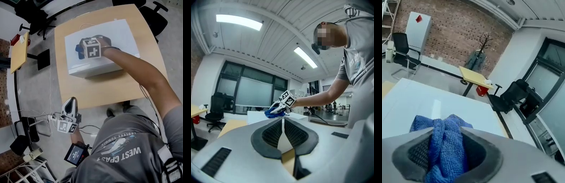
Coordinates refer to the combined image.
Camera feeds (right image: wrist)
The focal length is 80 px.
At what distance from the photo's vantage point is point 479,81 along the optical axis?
1.47 m

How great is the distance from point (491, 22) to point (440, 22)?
5.391 feet

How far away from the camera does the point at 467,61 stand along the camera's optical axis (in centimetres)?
274.9

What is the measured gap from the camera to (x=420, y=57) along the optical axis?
6.610 feet

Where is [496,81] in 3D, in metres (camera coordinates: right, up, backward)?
(0.828, 0.350, -3.012)

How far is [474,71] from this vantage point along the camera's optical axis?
2894 mm

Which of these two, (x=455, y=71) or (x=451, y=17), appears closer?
(x=451, y=17)

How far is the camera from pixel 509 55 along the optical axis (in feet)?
8.86

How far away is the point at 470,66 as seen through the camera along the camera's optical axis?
275.6 cm

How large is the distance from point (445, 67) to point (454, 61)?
15.17 inches

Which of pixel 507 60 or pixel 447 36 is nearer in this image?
pixel 447 36

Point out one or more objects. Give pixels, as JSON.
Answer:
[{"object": "blue cloth", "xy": [444, 163]}]

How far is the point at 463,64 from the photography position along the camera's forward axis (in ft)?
9.44

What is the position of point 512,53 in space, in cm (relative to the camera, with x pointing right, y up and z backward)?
(136.4, 124.8, -262.5)

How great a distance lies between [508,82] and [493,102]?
1.04 m

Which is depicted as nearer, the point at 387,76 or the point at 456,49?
the point at 387,76

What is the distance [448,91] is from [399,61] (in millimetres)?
1387

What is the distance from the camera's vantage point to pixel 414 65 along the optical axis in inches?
52.64
